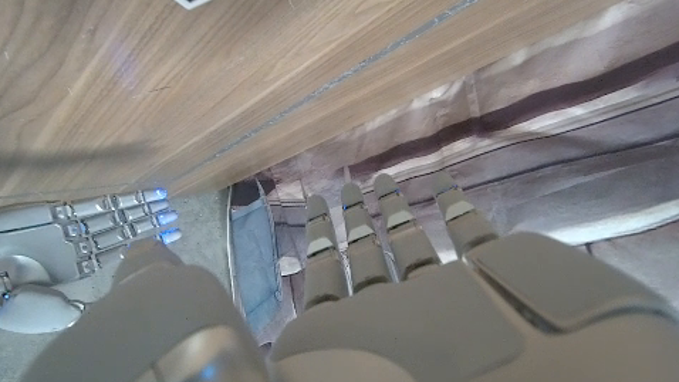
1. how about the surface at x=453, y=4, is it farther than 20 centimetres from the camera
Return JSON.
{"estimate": true}
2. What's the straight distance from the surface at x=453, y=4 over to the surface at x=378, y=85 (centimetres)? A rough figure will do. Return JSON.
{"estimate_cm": 18}
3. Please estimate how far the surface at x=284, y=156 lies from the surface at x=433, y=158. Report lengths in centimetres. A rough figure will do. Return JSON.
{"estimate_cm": 37}
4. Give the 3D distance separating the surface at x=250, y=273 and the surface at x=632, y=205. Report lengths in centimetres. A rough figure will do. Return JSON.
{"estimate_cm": 85}
